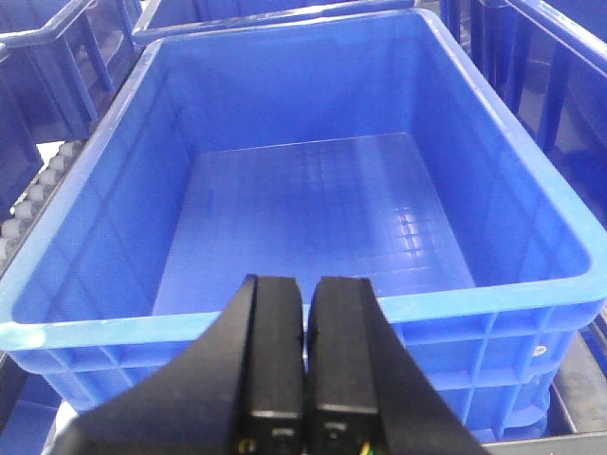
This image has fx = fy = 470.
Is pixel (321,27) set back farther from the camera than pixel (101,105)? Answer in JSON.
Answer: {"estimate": false}
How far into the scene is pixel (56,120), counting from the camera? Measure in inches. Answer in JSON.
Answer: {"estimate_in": 27.9}
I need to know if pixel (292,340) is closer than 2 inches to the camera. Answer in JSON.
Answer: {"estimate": false}
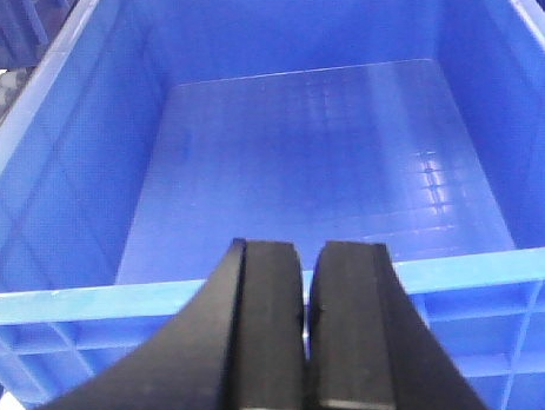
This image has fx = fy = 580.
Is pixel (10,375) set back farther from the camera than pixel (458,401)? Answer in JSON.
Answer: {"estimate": true}
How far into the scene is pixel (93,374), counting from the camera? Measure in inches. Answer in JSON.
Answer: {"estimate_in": 10.9}
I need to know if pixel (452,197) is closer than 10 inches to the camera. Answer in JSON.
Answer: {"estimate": false}
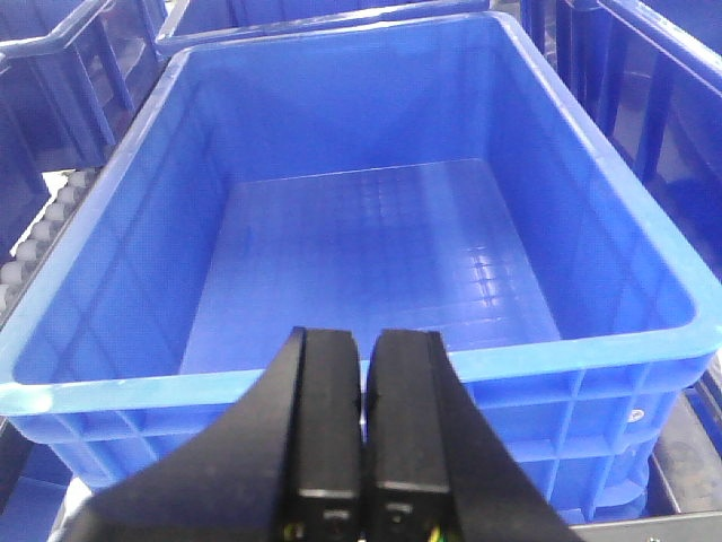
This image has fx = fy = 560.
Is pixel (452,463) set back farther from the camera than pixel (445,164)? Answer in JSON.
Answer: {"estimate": false}
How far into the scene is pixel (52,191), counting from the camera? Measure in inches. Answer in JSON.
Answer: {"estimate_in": 27.8}
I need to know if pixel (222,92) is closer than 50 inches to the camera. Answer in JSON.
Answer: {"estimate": true}
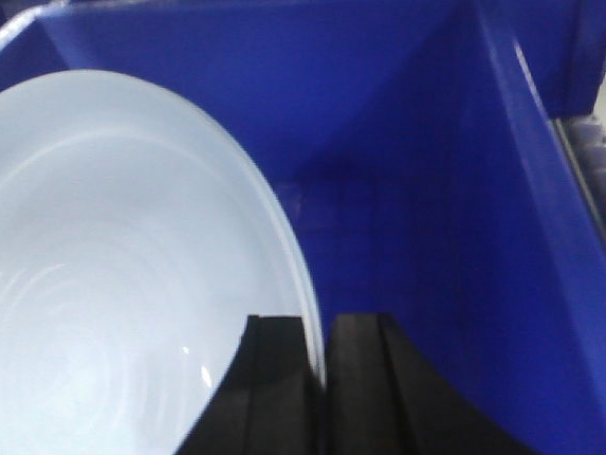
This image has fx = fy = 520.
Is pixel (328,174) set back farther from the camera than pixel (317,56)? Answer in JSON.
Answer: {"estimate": true}
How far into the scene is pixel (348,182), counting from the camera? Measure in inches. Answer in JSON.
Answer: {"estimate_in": 19.5}
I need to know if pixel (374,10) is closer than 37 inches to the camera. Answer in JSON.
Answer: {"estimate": true}
